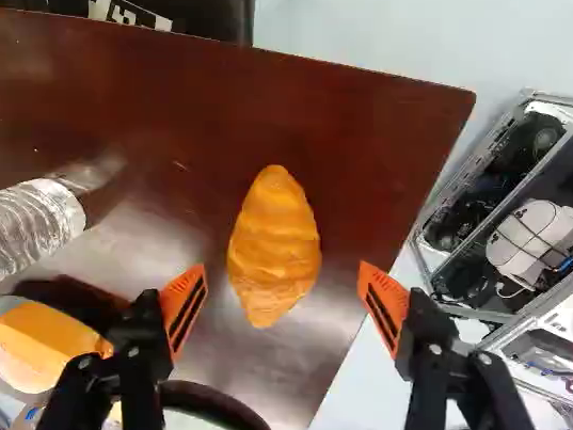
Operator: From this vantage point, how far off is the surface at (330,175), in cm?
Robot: 17.8
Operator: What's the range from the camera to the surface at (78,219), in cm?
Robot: 23.1
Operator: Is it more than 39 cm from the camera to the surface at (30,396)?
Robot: yes
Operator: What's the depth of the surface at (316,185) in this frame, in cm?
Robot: 18.3
